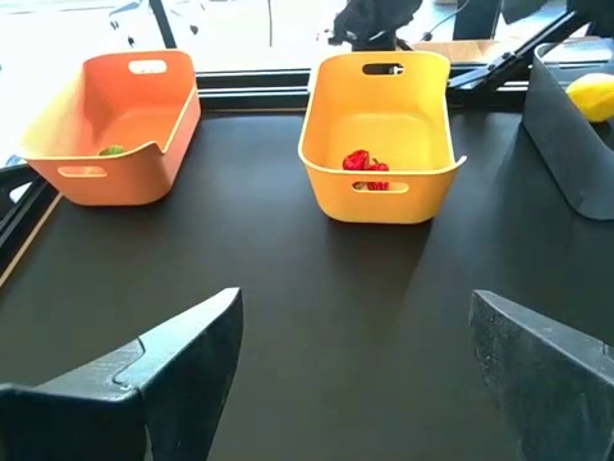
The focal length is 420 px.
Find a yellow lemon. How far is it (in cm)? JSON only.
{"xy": [598, 91], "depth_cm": 43.4}
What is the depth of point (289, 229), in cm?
40.4
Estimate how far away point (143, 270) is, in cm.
38.4
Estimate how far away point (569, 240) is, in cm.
37.2
